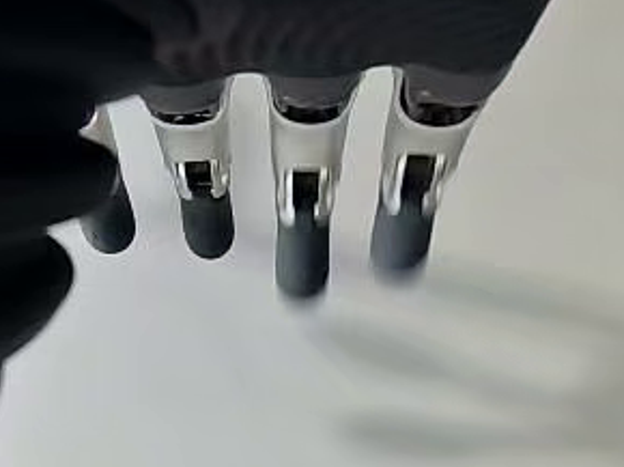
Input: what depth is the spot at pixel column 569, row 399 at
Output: Approximately 482 mm
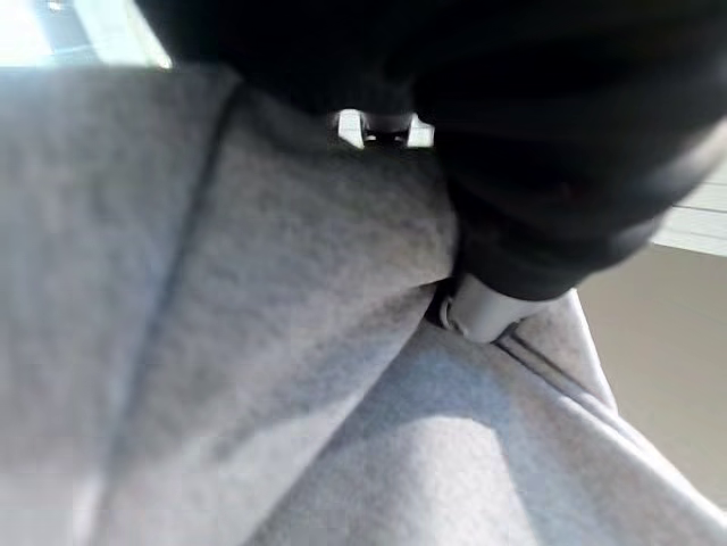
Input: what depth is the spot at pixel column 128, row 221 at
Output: Approximately 54 mm
